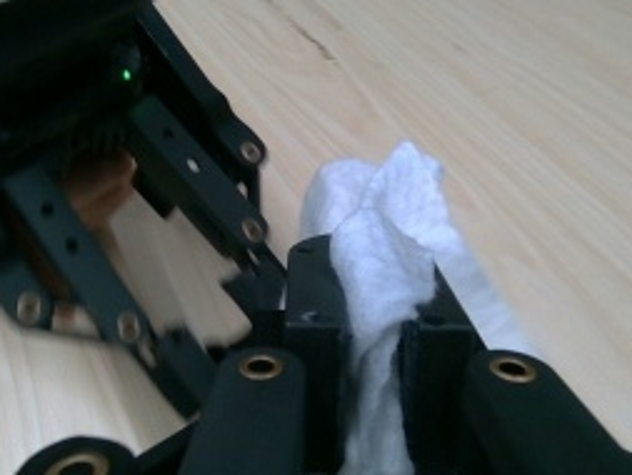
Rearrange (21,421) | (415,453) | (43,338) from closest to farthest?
(415,453) → (21,421) → (43,338)

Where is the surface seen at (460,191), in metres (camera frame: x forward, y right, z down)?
(0.263, 0.069, -0.022)

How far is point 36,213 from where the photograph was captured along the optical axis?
0.12 m

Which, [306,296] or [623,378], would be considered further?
[623,378]

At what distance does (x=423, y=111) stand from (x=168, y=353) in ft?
0.72

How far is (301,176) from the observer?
26.3cm

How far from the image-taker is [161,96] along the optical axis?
0.507ft

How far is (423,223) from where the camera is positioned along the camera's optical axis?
0.363 ft

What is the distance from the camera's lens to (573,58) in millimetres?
347

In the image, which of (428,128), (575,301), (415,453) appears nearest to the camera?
(415,453)

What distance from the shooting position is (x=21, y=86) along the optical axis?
0.12 m

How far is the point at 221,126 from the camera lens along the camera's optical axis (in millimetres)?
152

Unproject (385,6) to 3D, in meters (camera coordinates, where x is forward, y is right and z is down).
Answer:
(0.379, 0.048, -0.161)

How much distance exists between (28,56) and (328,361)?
0.10 metres

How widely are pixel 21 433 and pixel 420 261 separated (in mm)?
154

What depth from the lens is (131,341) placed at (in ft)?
0.42

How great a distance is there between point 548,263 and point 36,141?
20.2cm

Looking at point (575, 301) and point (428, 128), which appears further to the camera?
point (428, 128)

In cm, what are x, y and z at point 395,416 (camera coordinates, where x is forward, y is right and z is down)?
(8.0, 1.2, 2.6)

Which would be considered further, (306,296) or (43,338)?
(43,338)

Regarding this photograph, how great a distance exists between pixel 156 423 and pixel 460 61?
0.27 metres

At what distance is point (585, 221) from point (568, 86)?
113 mm

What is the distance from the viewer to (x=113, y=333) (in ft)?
0.41
